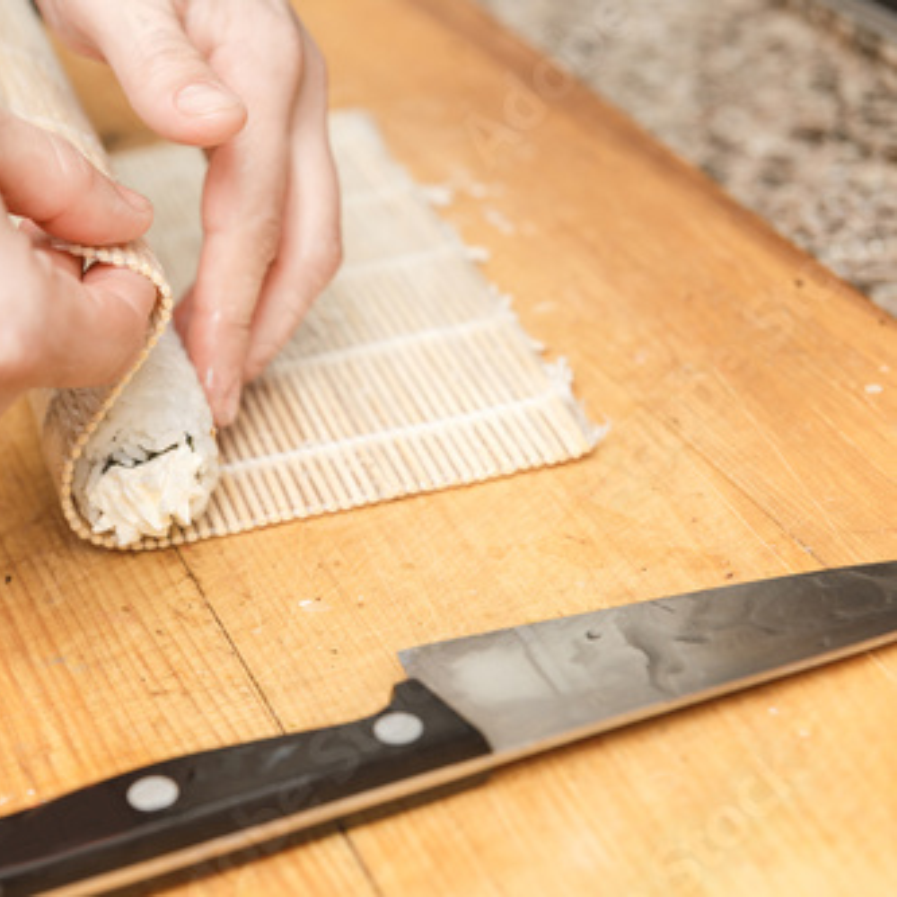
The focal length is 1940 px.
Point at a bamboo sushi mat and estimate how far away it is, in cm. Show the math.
Location: (373, 359)
Edge pixels: (141, 149), (513, 472)
Apparent size = sqrt((513 - 141)^2 + (472 - 149)^2) = 493 px
Actual size: about 14.0 cm
Depth = focal length * actual size / apparent size = 1940 * 14.0 / 493 = 55.1 cm
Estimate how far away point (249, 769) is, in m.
0.434
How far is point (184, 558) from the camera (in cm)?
50.4
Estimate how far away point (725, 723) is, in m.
0.450
